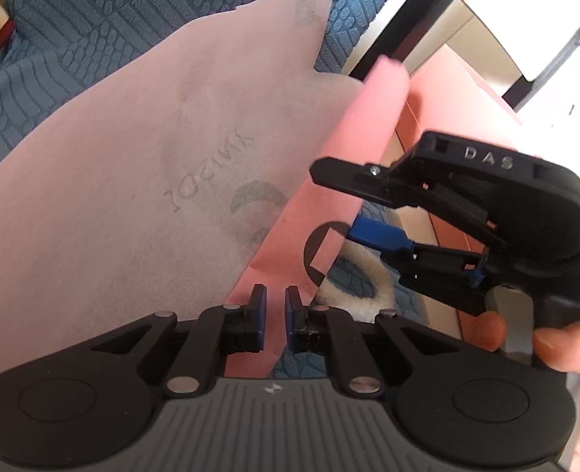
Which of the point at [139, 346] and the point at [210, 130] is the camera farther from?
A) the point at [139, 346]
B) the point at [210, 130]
B) the point at [210, 130]
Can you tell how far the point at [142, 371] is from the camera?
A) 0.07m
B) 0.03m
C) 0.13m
A) 0.07m
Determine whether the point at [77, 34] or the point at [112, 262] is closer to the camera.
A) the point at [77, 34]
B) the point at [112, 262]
B) the point at [112, 262]
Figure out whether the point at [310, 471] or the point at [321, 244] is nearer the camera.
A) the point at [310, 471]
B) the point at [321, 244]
A) the point at [310, 471]
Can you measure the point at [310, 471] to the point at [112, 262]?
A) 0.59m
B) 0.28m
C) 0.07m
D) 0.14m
D) 0.14m
